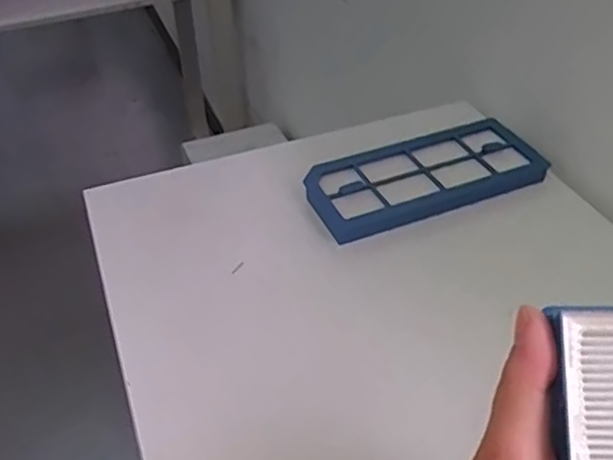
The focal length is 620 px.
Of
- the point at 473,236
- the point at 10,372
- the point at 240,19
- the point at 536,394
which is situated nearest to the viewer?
the point at 536,394

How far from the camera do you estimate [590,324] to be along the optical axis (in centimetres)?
21.3

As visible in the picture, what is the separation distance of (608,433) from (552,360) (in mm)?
29

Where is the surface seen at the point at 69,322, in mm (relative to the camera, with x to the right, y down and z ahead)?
(-594, 231, 1558)

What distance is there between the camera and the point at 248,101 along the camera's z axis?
1538 mm

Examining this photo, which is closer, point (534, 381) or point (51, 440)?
point (534, 381)

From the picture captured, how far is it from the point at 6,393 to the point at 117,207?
1.27m

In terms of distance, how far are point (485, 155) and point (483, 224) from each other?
6.2cm

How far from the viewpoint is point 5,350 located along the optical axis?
1536 millimetres

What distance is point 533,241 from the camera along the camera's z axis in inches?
21.42

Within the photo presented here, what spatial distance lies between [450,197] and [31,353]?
137.0 centimetres

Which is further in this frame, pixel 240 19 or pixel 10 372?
pixel 10 372

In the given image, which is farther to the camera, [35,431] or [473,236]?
[35,431]

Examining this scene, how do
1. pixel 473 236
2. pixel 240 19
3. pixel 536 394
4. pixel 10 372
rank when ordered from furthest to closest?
pixel 10 372 → pixel 240 19 → pixel 473 236 → pixel 536 394

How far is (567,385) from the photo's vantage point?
20.7 cm

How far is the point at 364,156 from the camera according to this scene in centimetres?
55.4

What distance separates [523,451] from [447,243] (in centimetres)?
34.9

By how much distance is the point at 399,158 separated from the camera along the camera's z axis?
556 millimetres

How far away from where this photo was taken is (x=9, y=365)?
156.6 cm

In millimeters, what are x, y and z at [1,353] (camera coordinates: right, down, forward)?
(-753, 304, 1536)

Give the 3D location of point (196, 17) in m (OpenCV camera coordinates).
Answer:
(-0.289, -0.556, 1.632)

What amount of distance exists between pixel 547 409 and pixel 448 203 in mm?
327

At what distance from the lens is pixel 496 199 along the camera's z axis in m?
0.54
